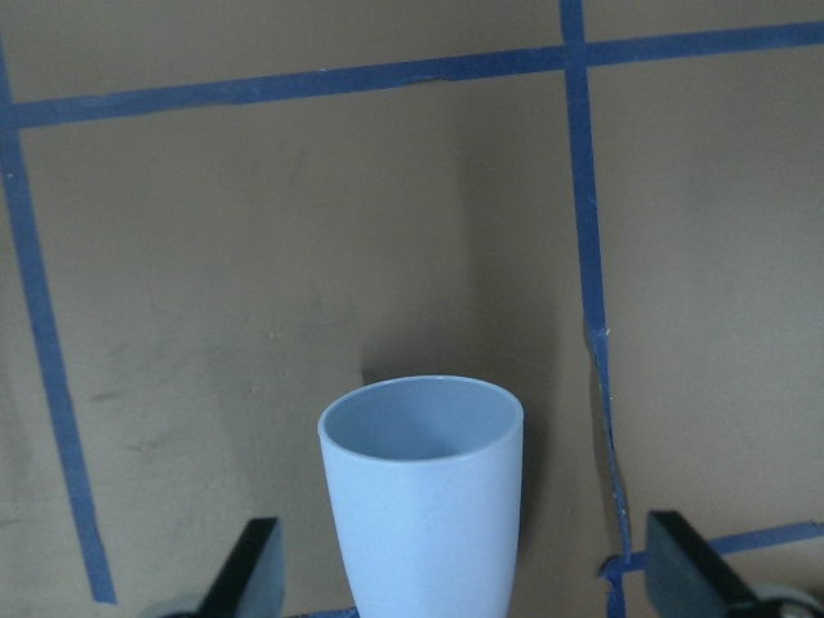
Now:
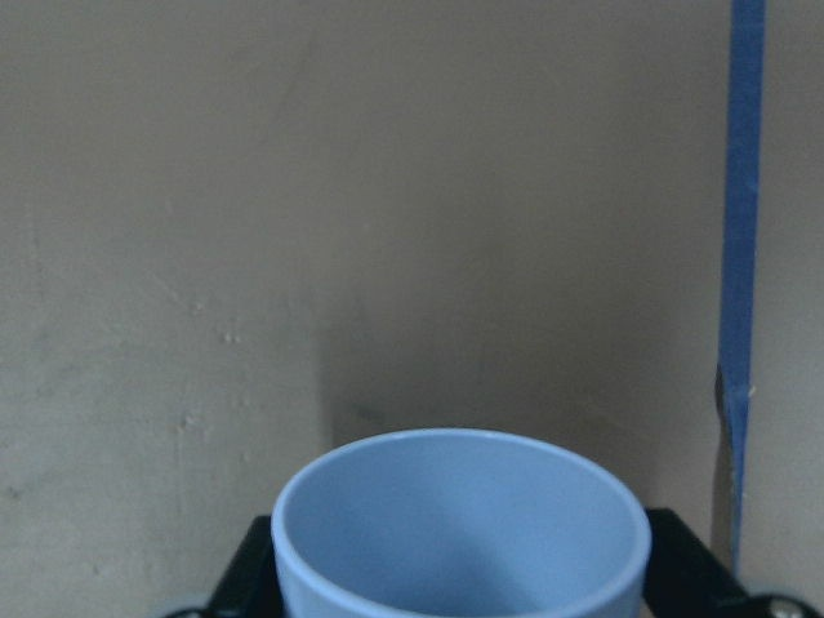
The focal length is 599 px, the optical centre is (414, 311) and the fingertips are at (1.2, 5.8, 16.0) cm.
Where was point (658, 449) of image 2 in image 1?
[552, 374]
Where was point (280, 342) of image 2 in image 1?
[304, 334]
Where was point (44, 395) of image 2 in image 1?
[163, 383]
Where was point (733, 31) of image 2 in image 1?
[569, 105]
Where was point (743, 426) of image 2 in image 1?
[605, 354]
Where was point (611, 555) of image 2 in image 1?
[502, 426]
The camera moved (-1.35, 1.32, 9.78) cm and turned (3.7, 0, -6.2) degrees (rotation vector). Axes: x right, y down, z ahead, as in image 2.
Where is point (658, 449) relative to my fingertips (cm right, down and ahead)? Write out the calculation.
Match in image 1: (552, 374)
Lens distortion: small
Without the rotation = (552, 374) rotated by (-3.7, 0, 6.2) degrees = (544, 428)
Disparity in x = 544 - 658 = -114 px
Pixels from centre = 544 - 414 = 130 px
Depth = (focal length × move right - pixels from centre × move ahead) / disparity = (599 × (-1.35) - 130 × 9.78) / (-114) = (-808.65 - 1271.4) / (-114) = -2080.05 / (-114) = 18.2 cm
Right of the camera = (x - centre x) × depth / focal length = (658 - 414) × 18.2 / 599 = 7.4 cm
Down from the camera = (y - centre y) × depth / focal length = (449 - 311) × 18.2 / 599 = 4.2 cm
Offset = (right, down, depth) - fingertips = (7.4, 4.2, 18.2) - (1.2, 5.8, 16.0) = (6.2, -1.6, 2.2) cm
Is that point where the fingertips would close? no
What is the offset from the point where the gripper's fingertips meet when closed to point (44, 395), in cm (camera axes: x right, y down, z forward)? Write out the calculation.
Match in image 1: (163, 383)
Lens distortion: small
Without the rotation = (163, 383) rotated by (-3.7, 0, 6.2) degrees = (152, 395)
Disparity in x = 152 - 44 = 108 px
Pixels from centre = 152 - 414 = -262 px
Depth = (focal length × move right - pixels from centre × move ahead) / disparity = (599 × (-1.35) - (-262) × 9.78) / 108 = (-808.65 - (-2562.36)) / 108 = 1753.71 / 108 = 16.2 cm
Right of the camera = (x - centre x) × depth / focal length = (44 - 414) × 16.2 / 599 = -10.0 cm
Down from the camera = (y - centre y) × depth / focal length = (395 - 311) × 16.2 / 599 = 2.3 cm
Offset = (right, down, depth) - fingertips = (-10.0, 2.3, 16.2) - (1.2, 5.8, 16.0) = (-11.2, -3.5, 0.2) cm
Is that point where the fingertips would close? no
